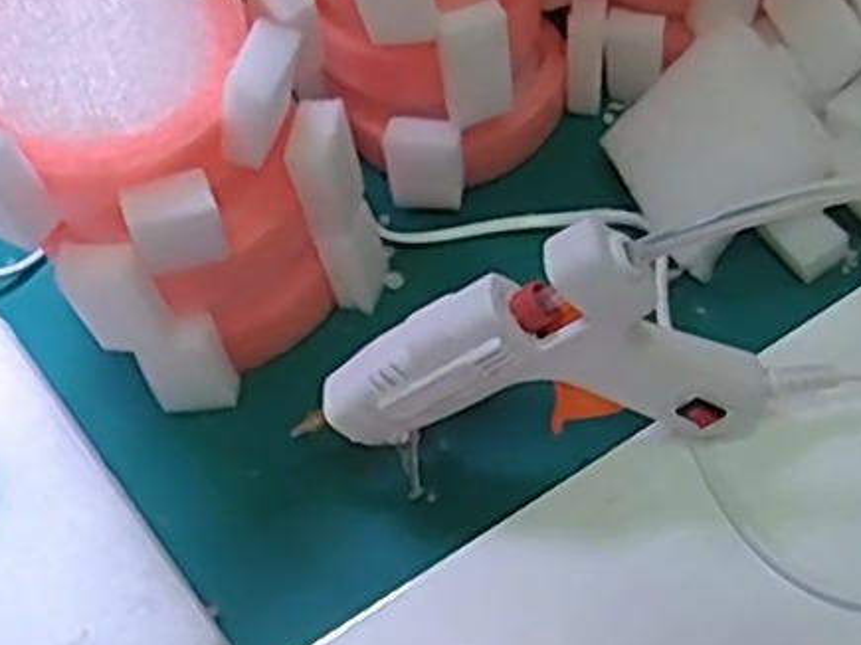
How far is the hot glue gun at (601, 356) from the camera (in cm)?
36.3
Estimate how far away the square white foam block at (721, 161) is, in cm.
45.0
